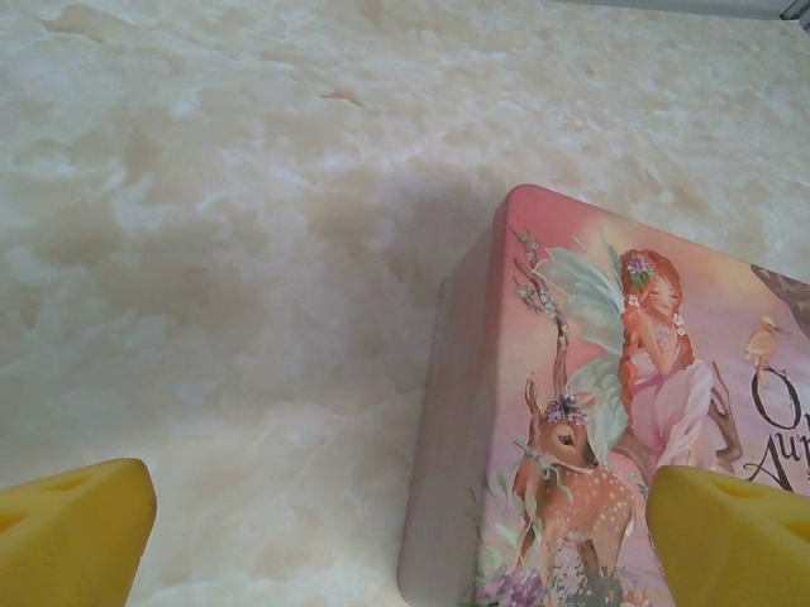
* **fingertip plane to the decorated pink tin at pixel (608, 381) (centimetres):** 9.0
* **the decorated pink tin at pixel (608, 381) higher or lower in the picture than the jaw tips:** higher
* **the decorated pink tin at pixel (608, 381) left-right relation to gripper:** right
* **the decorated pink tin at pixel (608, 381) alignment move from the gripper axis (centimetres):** right 8.0, down 3.7
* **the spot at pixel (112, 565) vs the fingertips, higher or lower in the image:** lower
